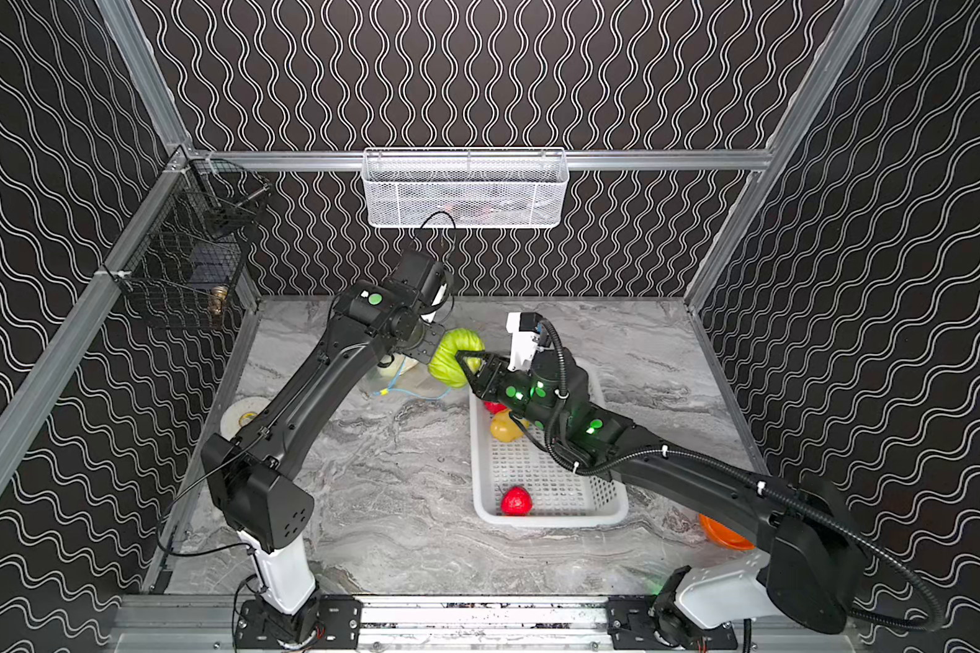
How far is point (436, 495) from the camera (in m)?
0.903
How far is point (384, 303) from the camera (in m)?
0.535
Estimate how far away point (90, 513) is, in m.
0.706
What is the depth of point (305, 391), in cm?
48.4
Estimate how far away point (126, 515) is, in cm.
79.2
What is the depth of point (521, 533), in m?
0.857
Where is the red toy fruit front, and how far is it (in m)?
(516, 501), 0.829 m
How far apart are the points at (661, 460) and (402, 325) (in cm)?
33.7
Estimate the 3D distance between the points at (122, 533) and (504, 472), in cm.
67.6
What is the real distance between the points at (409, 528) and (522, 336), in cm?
43.3
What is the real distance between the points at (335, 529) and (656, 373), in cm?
78.2
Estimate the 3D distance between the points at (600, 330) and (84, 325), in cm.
103.6
